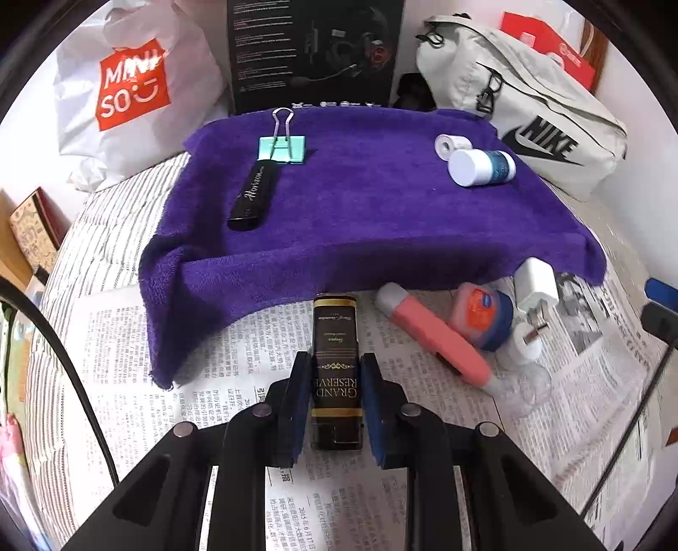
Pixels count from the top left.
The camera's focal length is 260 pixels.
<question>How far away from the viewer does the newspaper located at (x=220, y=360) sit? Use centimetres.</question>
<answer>Approximately 12.3 centimetres.</answer>
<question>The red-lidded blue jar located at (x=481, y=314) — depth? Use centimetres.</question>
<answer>The camera is 12.3 centimetres from the red-lidded blue jar located at (x=481, y=314).</answer>
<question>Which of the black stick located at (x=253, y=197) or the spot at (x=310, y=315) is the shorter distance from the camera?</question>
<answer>It looks like the spot at (x=310, y=315) is nearer.</answer>
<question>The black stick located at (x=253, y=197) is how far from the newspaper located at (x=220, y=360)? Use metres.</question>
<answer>About 0.112 metres apart.</answer>
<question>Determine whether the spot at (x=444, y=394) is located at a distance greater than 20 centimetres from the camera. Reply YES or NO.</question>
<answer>NO</answer>
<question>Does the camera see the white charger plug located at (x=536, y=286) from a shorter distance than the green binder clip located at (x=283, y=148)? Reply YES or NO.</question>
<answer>YES</answer>
